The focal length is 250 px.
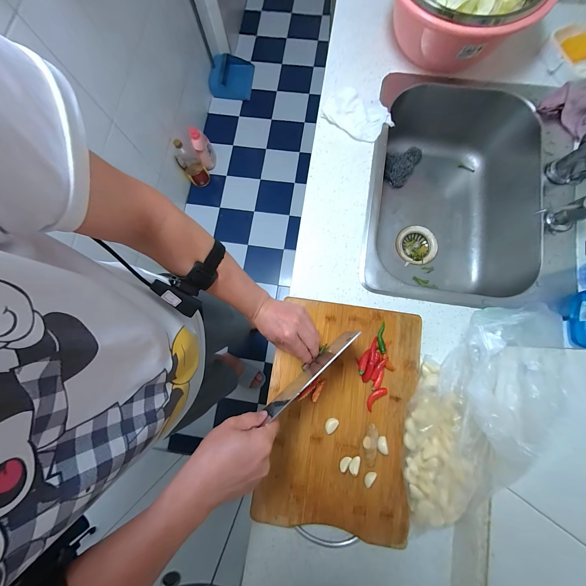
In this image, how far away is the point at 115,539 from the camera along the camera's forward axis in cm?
23.5

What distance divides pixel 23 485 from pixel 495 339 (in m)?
0.563

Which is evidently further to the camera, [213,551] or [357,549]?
[213,551]

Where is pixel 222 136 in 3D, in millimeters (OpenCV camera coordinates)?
(-466, -1042, 1640)

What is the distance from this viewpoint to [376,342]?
0.445 metres

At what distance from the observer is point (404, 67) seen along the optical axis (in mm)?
584

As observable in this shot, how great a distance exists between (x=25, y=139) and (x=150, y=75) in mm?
1853

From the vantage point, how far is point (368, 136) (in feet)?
1.794

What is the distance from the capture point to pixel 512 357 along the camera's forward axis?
377mm

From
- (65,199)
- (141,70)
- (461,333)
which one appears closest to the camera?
(65,199)

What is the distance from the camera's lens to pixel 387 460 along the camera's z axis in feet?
1.345

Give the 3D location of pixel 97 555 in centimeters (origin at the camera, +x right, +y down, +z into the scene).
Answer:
(-18.1, 24.3, 22.8)

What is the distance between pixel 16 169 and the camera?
0.545 feet

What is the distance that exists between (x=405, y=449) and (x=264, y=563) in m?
0.303

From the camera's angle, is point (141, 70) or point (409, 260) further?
point (141, 70)

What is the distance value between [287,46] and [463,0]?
65.71 inches

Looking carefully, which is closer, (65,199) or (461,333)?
(65,199)

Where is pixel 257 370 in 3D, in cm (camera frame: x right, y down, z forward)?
(-18.5, 40.2, 127.5)

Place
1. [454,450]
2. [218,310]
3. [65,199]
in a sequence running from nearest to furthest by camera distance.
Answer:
[65,199] < [454,450] < [218,310]

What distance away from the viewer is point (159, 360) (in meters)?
0.311

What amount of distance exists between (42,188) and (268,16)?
2372mm

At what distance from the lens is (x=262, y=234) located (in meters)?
1.420

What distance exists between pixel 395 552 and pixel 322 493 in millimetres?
161
